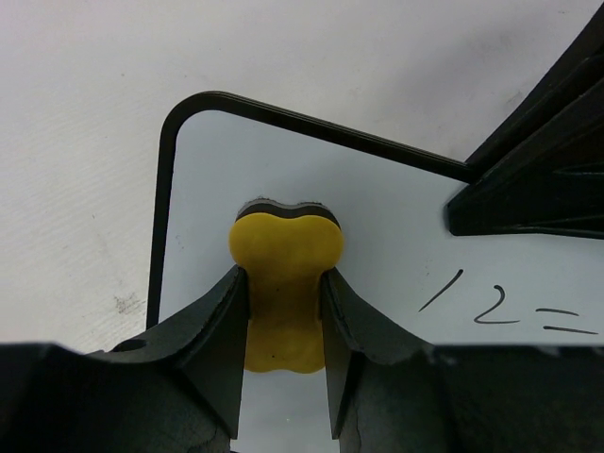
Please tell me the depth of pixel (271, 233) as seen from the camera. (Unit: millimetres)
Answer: 130
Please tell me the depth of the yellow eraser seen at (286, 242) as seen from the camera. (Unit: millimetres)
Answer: 131
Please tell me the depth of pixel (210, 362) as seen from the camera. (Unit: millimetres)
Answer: 67
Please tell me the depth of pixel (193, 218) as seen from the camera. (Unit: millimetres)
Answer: 145
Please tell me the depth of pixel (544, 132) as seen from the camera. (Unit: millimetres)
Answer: 108
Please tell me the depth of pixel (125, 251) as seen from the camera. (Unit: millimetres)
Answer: 258
